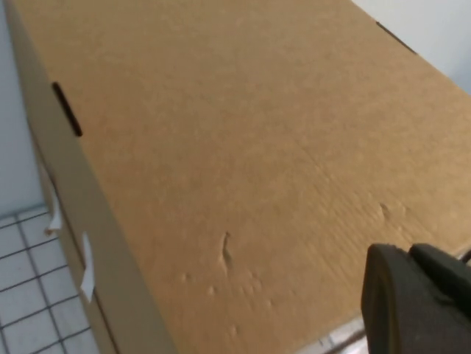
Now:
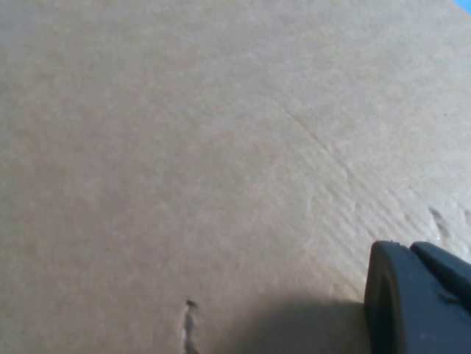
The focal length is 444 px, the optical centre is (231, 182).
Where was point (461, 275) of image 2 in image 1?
on the gripper
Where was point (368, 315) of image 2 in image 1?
on the gripper
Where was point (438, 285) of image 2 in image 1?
on the gripper
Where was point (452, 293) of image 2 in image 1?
on the gripper
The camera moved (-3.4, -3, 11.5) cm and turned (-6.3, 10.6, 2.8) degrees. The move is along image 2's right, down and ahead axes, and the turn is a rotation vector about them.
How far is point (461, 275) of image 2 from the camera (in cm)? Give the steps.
Match in image 1: it moves with the camera, so can't triangulate
Estimated depth: about 9.5 cm
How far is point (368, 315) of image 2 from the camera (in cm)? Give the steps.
Match in image 1: it moves with the camera, so can't triangulate
Estimated depth: about 11.8 cm
